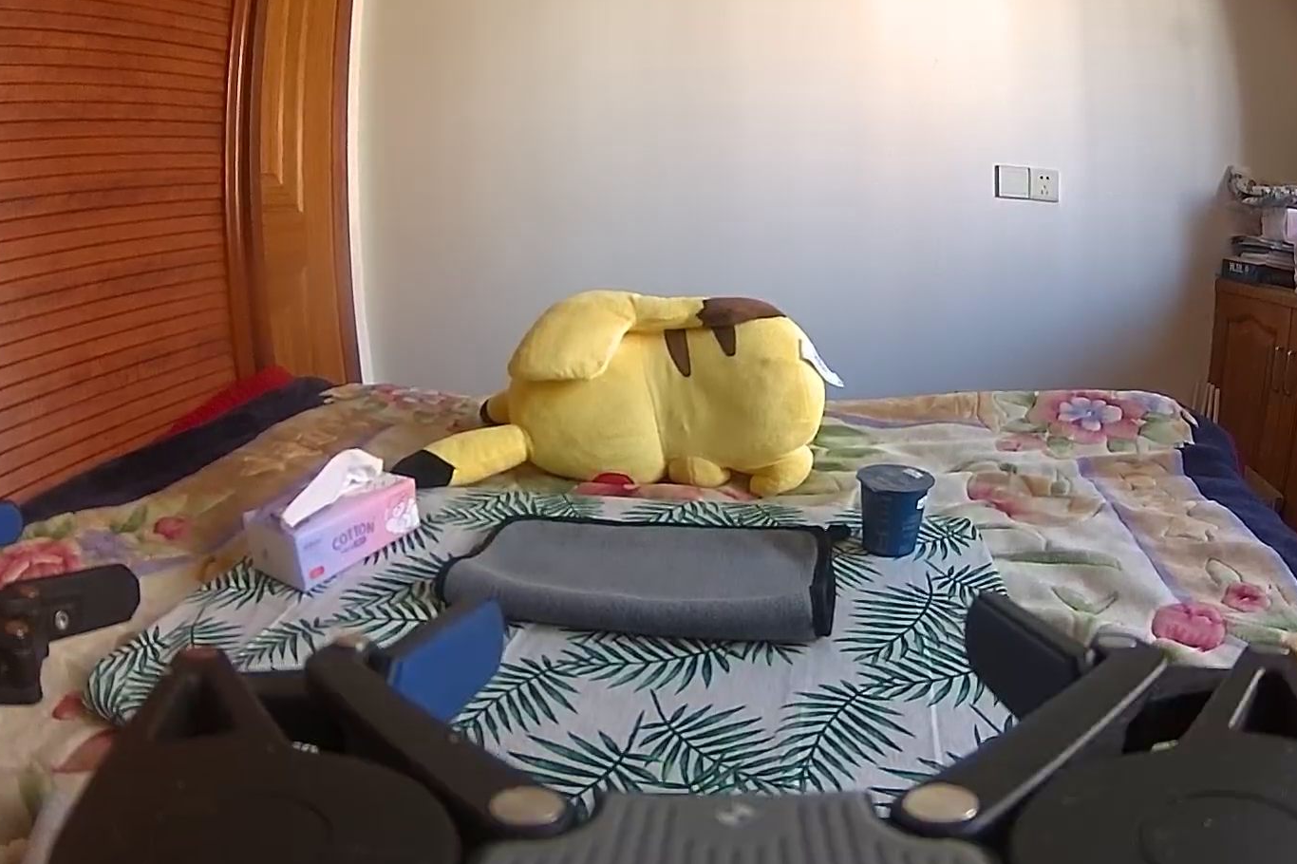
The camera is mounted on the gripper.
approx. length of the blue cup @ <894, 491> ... 80 mm
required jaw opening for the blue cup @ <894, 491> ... 52 mm
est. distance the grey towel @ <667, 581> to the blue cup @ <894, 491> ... 202 mm
